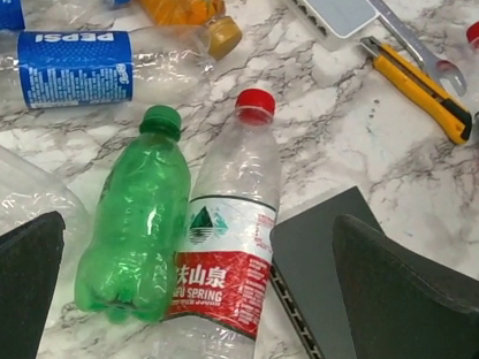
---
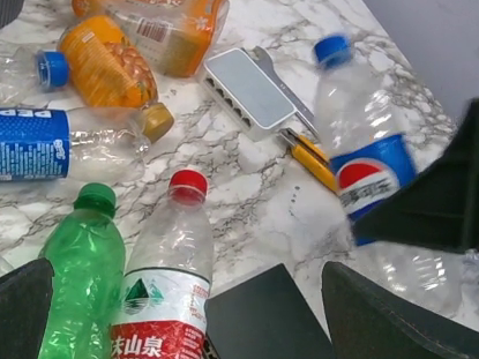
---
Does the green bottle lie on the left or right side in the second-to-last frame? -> Left.
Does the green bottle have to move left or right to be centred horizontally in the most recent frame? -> Right.
